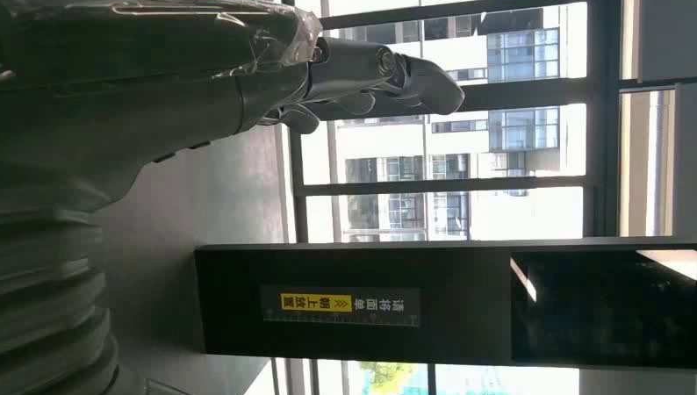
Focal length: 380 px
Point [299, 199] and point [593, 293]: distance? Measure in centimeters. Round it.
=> 244cm
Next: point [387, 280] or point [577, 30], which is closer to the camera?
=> point [387, 280]
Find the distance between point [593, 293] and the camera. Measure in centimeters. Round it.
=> 39cm
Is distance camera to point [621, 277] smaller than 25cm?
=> no
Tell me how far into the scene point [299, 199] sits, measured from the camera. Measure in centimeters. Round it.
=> 275cm
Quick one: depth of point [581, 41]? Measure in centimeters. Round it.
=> 222cm
